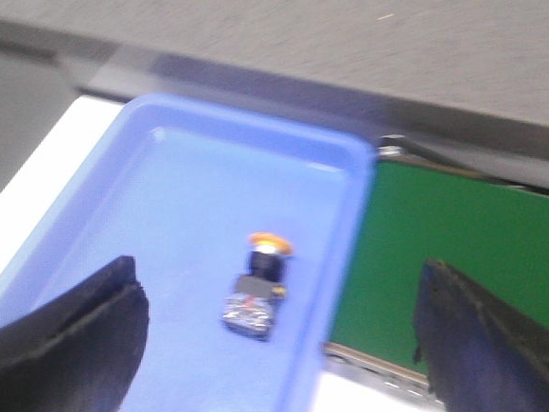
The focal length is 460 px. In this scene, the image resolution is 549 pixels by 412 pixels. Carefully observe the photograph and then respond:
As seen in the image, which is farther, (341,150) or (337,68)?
(341,150)

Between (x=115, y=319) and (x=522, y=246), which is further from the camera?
(x=522, y=246)

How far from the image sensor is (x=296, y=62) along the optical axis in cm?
40.1

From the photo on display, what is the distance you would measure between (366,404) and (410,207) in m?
0.143

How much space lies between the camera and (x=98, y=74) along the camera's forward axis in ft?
1.624

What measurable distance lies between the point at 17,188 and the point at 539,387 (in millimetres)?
496

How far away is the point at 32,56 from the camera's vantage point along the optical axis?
20.34 inches

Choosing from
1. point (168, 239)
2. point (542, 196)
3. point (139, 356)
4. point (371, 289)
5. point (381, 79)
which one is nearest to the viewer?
point (139, 356)

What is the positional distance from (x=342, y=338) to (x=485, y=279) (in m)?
0.103

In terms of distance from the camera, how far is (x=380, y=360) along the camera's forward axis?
28.6 centimetres

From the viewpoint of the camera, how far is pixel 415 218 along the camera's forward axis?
1.102ft

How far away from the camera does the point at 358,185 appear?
15.45 inches

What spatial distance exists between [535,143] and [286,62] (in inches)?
8.34

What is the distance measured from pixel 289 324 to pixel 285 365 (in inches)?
1.21

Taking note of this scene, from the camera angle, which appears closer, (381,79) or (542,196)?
(542,196)

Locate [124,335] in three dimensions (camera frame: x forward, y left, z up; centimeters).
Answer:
(9.7, 3.0, -2.6)

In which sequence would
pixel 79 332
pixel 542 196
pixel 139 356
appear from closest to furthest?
pixel 79 332 < pixel 139 356 < pixel 542 196

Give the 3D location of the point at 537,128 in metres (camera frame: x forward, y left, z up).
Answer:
(0.343, -0.197, 0.058)

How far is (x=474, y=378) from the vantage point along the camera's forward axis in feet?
0.283

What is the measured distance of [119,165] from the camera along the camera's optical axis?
460 mm

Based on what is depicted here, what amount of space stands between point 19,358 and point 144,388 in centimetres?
31.7

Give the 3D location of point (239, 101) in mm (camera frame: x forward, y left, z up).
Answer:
(452, 35, 102)

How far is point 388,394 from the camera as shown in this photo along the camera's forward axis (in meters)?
0.338
